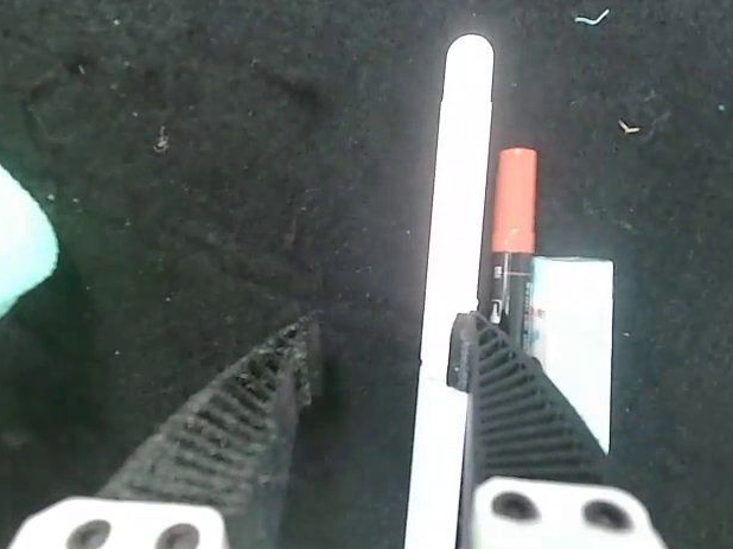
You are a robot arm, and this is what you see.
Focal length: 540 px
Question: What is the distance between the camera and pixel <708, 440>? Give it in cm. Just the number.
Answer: 15.1

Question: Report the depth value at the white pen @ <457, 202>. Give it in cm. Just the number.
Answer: 13.4

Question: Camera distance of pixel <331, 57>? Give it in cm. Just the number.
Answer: 13.4

